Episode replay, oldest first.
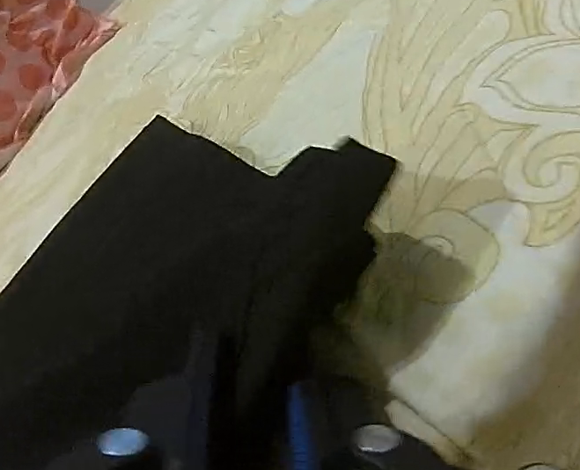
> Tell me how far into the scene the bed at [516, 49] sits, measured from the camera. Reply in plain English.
It's about 5.6 inches away.
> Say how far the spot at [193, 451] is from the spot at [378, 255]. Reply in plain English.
About 2.8 inches apart.
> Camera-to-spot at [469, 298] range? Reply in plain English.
Estimated at 4.4 inches.
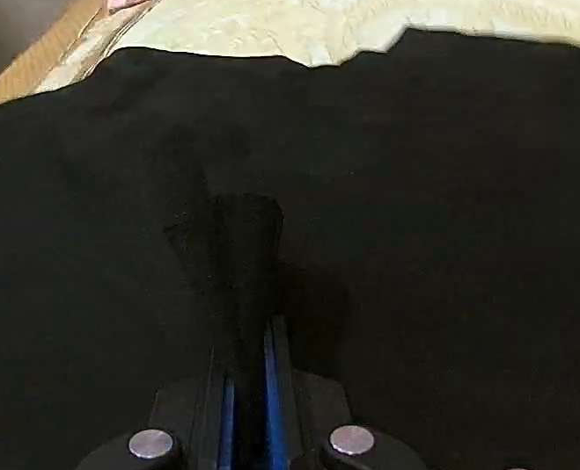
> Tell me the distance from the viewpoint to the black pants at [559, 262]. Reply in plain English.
5.1 inches or so.
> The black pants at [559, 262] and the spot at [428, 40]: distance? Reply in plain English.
Looks like 5.1 inches.
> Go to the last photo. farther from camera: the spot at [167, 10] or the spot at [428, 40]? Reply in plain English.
I'd go with the spot at [167, 10].
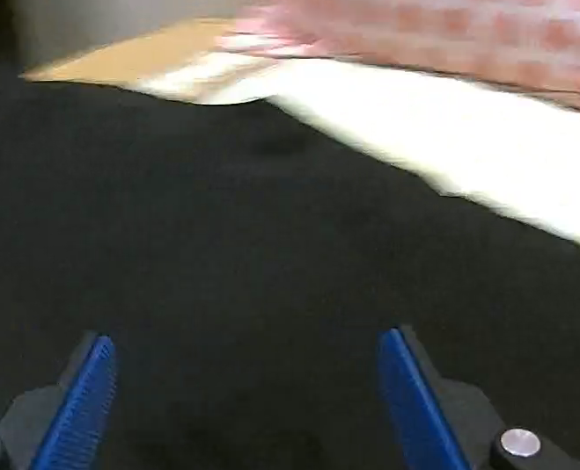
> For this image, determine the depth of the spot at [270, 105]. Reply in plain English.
Maybe 14.4 inches.
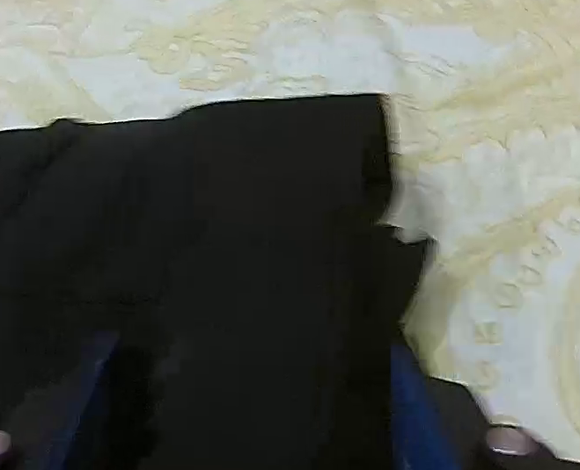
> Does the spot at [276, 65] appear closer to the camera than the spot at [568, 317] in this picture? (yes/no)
No
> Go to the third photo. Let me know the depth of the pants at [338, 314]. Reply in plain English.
8.6 inches from the camera.
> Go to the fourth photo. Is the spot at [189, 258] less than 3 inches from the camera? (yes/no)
No
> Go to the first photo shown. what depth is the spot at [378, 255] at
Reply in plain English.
About 5.2 inches from the camera.
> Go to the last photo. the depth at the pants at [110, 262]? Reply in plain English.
About 5.0 inches from the camera.
